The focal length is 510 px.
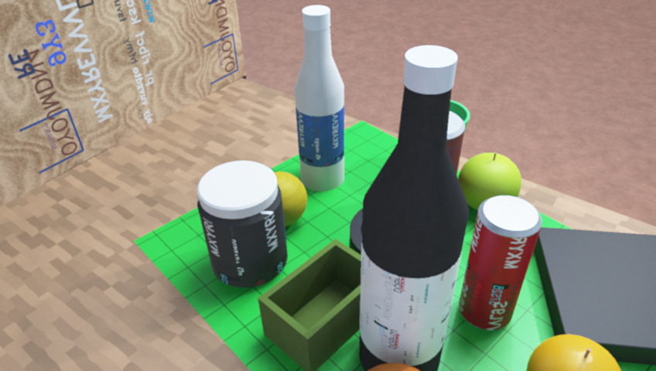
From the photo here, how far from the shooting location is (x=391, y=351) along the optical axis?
16.71 inches

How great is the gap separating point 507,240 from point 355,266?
0.510ft

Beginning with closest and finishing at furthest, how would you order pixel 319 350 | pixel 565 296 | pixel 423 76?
pixel 423 76 < pixel 319 350 < pixel 565 296

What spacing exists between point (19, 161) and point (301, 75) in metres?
0.392

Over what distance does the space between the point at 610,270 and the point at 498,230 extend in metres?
0.187

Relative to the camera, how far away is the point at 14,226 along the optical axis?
2.114 ft

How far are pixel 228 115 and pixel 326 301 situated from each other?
42.0 centimetres

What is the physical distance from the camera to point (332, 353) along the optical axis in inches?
19.17

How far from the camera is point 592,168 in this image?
1.992 m

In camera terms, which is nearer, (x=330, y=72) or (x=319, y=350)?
(x=319, y=350)

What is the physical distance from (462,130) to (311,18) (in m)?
0.206

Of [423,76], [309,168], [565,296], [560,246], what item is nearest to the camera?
[423,76]

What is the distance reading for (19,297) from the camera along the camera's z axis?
1.819 feet

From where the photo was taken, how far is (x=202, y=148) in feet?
2.531

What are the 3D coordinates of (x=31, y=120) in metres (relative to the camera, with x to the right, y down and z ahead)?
(-0.384, -0.085, 0.666)

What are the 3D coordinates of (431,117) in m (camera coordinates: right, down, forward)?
(0.062, -0.041, 0.310)

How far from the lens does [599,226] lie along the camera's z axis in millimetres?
619

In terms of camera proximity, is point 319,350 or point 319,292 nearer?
point 319,350

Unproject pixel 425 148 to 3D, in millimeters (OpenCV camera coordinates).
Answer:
(61, -24, 323)

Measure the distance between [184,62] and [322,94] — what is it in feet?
1.115

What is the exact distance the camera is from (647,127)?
86.80 inches

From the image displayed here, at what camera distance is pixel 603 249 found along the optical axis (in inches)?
21.79
